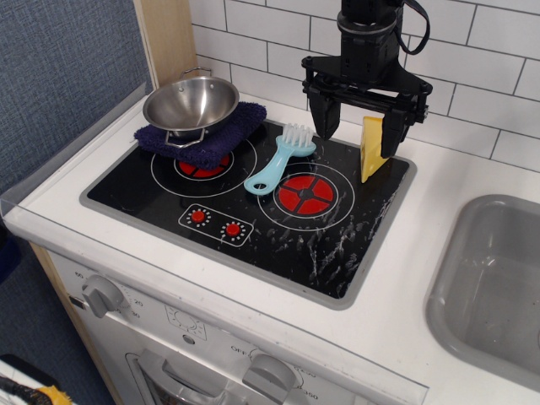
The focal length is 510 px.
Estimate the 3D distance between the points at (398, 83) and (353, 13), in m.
0.062
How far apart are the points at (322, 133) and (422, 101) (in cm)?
9.1
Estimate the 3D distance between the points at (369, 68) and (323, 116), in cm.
6.3
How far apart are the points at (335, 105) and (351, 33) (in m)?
0.089
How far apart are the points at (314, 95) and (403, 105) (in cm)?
7.0
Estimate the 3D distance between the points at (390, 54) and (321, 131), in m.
0.085
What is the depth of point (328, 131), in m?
0.432
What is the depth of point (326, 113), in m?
0.415
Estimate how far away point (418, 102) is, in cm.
37.1
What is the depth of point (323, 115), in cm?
41.4
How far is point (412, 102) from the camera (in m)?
0.377
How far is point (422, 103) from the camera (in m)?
0.370
